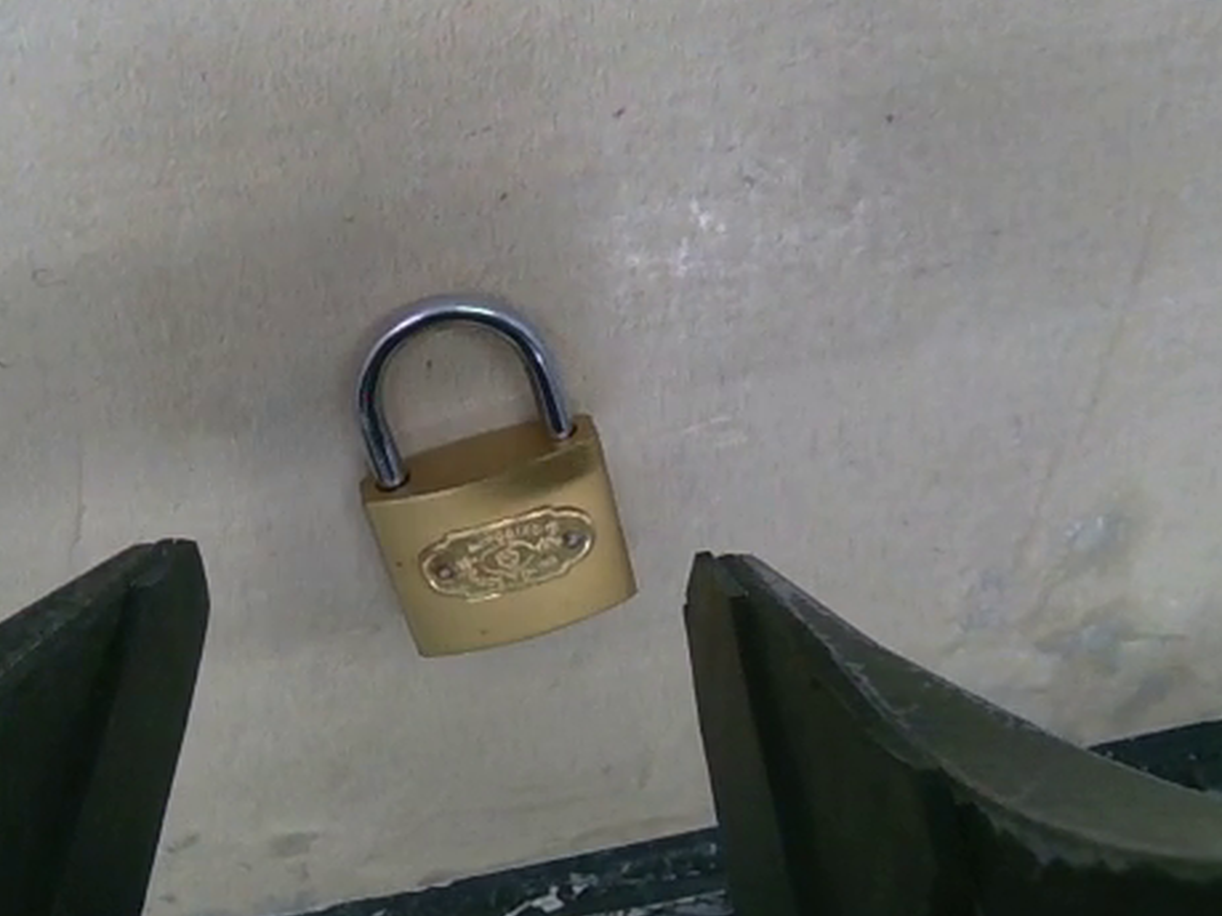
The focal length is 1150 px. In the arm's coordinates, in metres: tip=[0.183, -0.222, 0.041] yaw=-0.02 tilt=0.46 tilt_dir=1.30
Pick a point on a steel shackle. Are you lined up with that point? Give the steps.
Steel shackle: at (483, 310)
Going straight down, the gripper lands at: (429, 486)
Gap right in the image ≈ 0.008 m
Gap up in the image ≈ 0.026 m
Image right, in the arm's axes = (cos(yaw), sin(yaw)) = (cos(-0.02), sin(-0.02)) = (1.000, -0.020)
Image up, in the arm's axes = (-sin(yaw), cos(yaw)) = (0.020, 1.000)
Move = gap right × image right + gap up × image up = 0.008 × (1.000, -0.020) + 0.026 × (0.020, 1.000) = (0.009, 0.026) m
New position = tip + move = (0.183, -0.222) + (0.009, 0.026) = (0.192, -0.196) m
Distance to move = √(0.009² + 0.026²) = 0.028 m
Lined up (within 0.02 m)? 0.028 ≥ 0.02, so no
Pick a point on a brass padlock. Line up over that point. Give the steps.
Brass padlock: at (491, 509)
Going straight down, the gripper lands at: (429, 486)
Gap right in the image ≈ 0.010 m
Gap up in the image ≈ -0.004 m
Image right, in the arm's axes = (cos(yaw), sin(yaw)) = (cos(-0.02), sin(-0.02)) = (1.000, -0.020)
Image up, in the arm's axes = (-sin(yaw), cos(yaw)) = (0.020, 1.000)
Move = gap right × image right + gap up × image up = 0.010 × (1.000, -0.020) + (-0.004) × (0.020, 1.000) = (0.010, -0.004) m
New position = tip + move = (0.183, -0.222) + (0.010, -0.004) = (0.193, -0.226) m
Distance to move = √(0.010² + (-0.004)²) = 0.011 m
Lined up to begin with (within 0.02 m)? 0.011 < 0.02, so yes
